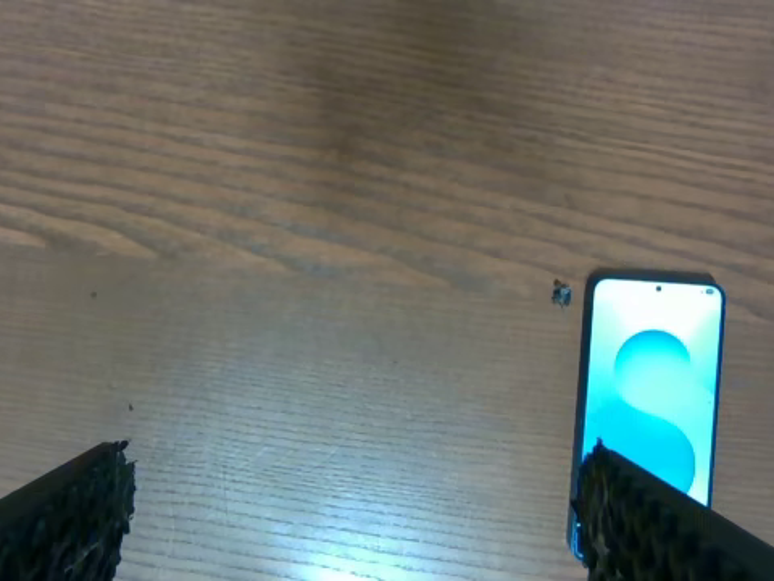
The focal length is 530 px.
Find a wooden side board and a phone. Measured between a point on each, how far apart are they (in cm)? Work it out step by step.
Wooden side board: at (342, 413), depth: about 28.8 cm
Phone: at (653, 309), depth: about 28.3 cm
Offset in the image plane: about 17.9 cm
Depth offset = 28.8 - 28.3 = 0.5 cm
Distance = sqrt(offset in the image plane^2 + depth offset^2) = sqrt(17.9^2 + 0.5^2) = 17.9 cm
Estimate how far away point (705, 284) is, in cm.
28.5
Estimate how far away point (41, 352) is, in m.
0.284
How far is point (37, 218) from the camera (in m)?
0.283
